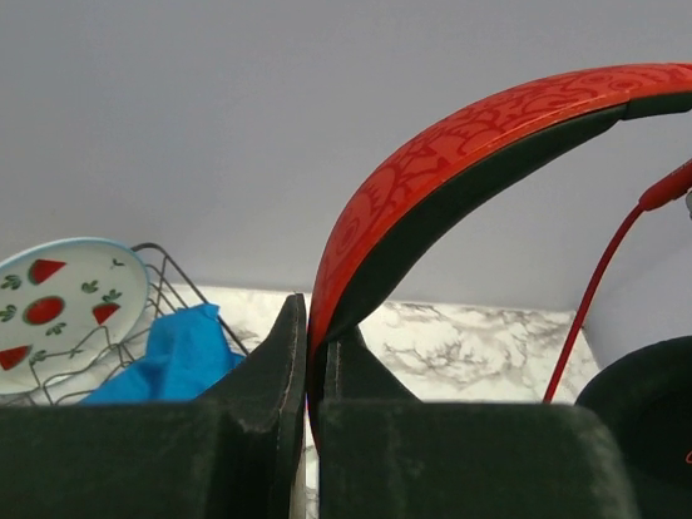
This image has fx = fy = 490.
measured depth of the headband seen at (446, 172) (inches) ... 3.8
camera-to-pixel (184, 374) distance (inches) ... 19.8
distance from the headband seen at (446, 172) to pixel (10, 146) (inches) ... 20.4
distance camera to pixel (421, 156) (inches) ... 4.2
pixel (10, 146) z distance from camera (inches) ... 18.6
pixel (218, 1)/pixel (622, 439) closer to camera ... pixel (622, 439)
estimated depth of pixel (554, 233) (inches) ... 29.7
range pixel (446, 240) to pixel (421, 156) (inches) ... 25.0
